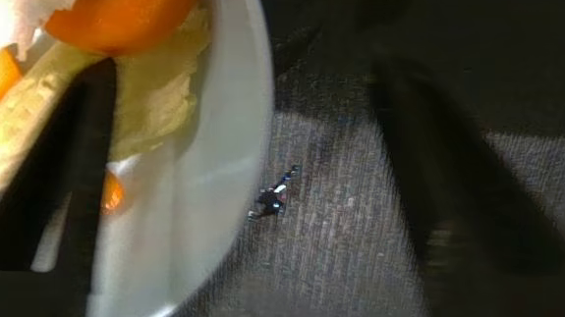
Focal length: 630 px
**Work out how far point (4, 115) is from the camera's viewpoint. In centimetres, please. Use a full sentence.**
Point (4, 115) has a depth from the camera of 11.1 centimetres.

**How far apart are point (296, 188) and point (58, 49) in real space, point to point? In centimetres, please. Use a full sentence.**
In the real scene, point (296, 188) and point (58, 49) are separated by 6.9 centimetres, point to point.

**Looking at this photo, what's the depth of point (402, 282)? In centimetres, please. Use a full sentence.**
From the lens, point (402, 282) is about 17.3 centimetres away.

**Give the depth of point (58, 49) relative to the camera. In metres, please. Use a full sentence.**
The estimated depth of point (58, 49) from the camera is 0.111 metres.

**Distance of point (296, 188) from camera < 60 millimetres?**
no

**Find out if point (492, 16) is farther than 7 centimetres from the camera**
yes

